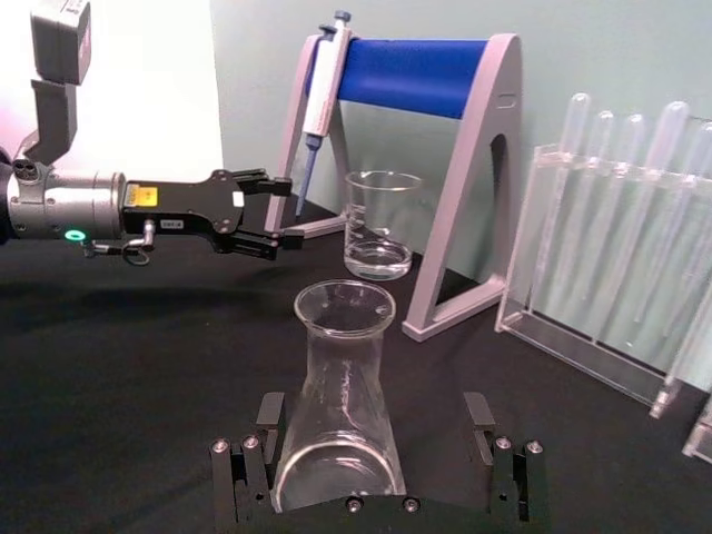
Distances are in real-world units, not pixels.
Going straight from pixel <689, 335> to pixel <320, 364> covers 31.8 cm.
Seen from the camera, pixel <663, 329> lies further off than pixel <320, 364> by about 20.6 cm.
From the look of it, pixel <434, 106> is 40.6 cm from the camera.
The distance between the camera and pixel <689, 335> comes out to 34.2 cm.
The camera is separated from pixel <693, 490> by 28.6 cm.
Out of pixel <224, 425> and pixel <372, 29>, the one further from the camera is pixel <372, 29>.
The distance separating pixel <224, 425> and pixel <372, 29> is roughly 52.7 cm.
